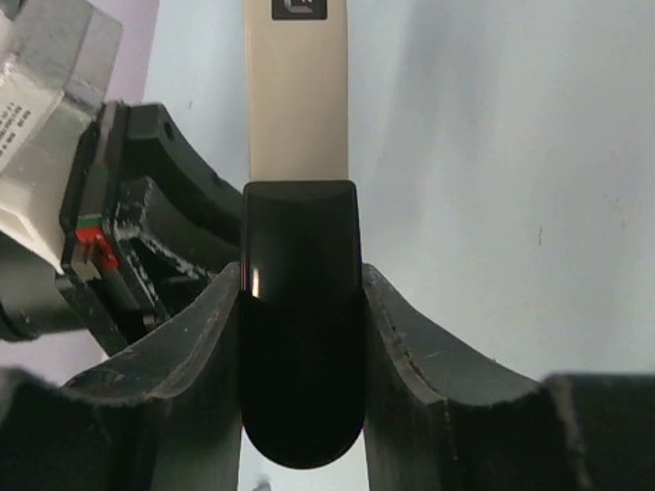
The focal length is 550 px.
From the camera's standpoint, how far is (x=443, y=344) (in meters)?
0.09

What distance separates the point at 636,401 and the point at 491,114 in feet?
1.00

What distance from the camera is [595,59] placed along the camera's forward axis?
10.91 inches

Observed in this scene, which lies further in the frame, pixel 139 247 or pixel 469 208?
pixel 469 208

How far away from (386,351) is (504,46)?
27.4 cm

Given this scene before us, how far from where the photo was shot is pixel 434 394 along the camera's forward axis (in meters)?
0.07

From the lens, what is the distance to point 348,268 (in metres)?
0.13

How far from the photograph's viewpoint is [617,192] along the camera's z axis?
264 mm

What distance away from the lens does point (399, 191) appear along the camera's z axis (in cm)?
35.7

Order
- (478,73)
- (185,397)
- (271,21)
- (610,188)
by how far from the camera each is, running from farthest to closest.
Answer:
(478,73)
(610,188)
(271,21)
(185,397)

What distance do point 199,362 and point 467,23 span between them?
12.28 inches

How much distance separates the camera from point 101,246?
0.17 meters

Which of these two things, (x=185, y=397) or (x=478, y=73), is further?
(x=478, y=73)

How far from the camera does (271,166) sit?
127 mm

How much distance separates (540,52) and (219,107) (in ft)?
1.03

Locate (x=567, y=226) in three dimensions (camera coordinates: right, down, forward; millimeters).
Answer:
(121, -10, 280)

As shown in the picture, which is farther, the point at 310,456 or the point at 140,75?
the point at 140,75

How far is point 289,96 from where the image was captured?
4.84 inches

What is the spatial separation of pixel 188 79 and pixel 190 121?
0.165 feet

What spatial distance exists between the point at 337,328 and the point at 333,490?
284 mm

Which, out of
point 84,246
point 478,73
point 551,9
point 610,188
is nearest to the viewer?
point 84,246

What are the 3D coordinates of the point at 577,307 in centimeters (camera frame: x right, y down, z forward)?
(12.2, 3.0, 27.3)

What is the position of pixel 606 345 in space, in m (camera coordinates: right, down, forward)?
(0.130, 0.047, 0.262)
